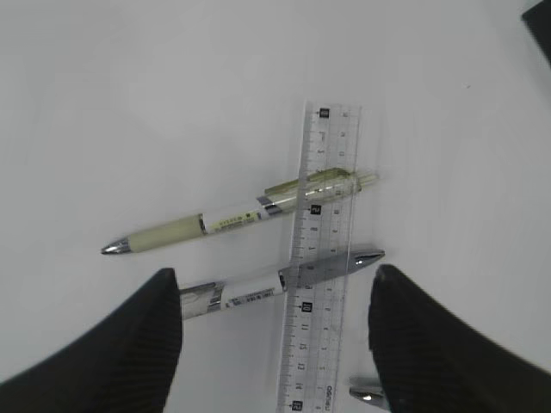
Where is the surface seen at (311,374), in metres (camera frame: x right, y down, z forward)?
(0.018, 0.099, 0.228)

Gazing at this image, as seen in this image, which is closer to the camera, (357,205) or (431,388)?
(431,388)

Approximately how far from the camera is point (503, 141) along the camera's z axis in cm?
22.9

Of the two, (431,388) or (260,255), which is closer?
(431,388)

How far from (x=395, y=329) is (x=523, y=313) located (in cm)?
17.0

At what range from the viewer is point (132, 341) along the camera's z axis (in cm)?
8.3

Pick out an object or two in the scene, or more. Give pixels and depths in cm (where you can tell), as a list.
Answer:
- clear ruler (320, 249)
- green pen (237, 215): 22.0 cm
- grey pen (284, 279): 22.1 cm

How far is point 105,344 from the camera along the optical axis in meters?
0.079

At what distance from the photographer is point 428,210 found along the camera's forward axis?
0.748 ft

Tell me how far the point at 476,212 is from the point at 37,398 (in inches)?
8.63

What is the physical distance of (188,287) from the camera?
8.96 inches

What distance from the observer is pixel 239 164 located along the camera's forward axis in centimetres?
22.8

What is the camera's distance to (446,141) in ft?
0.749

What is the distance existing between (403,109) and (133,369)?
0.191m

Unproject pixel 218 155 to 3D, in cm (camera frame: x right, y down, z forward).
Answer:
(-3.2, -1.9, 22.8)

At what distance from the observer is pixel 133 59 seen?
230 millimetres

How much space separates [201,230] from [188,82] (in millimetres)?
81

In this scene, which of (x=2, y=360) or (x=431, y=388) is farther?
(x=2, y=360)
